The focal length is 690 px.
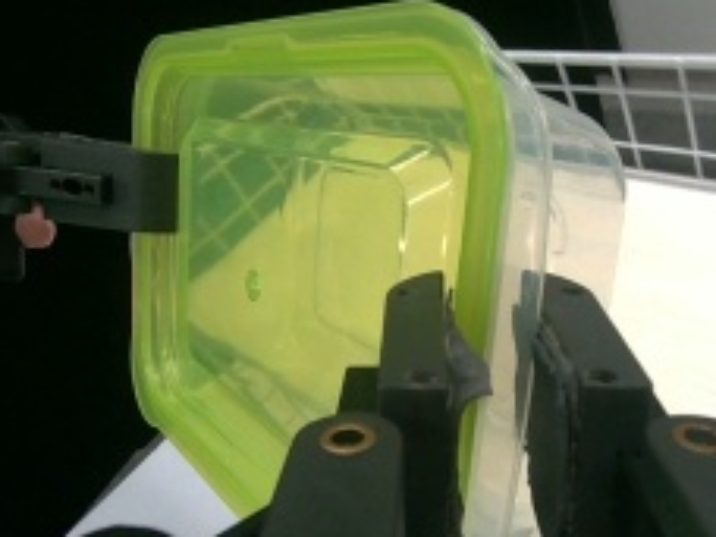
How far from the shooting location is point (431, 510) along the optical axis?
0.246 feet

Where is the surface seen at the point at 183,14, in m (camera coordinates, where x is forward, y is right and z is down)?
(1.190, -0.287, -0.426)

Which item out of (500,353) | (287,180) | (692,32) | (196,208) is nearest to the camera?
(500,353)

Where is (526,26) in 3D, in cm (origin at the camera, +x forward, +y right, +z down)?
(153.3, 38.3, -54.8)

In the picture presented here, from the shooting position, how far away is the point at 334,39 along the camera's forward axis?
13.6 centimetres

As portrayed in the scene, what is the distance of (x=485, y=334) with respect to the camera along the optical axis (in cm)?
9.1

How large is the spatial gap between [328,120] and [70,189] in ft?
0.261

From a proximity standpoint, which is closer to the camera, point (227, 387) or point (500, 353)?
point (500, 353)

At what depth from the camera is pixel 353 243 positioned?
181 millimetres

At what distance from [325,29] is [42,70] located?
1.101m

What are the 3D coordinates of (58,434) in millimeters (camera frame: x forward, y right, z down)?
(1224, -514, 289)

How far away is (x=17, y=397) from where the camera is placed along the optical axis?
3.798ft

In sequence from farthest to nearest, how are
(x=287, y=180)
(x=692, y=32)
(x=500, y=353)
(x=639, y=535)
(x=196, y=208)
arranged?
1. (x=692, y=32)
2. (x=196, y=208)
3. (x=287, y=180)
4. (x=500, y=353)
5. (x=639, y=535)

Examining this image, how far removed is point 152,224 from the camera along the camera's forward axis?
0.214m

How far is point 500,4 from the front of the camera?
1.489 metres

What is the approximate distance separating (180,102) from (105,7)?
1027mm

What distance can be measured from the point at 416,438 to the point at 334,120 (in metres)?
0.121

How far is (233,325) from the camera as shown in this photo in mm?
210

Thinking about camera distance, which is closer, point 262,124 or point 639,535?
point 639,535

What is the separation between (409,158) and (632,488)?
111 mm

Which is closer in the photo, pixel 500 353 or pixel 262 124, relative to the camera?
pixel 500 353

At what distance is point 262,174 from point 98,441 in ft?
3.957

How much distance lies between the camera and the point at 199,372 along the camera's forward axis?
21.7cm
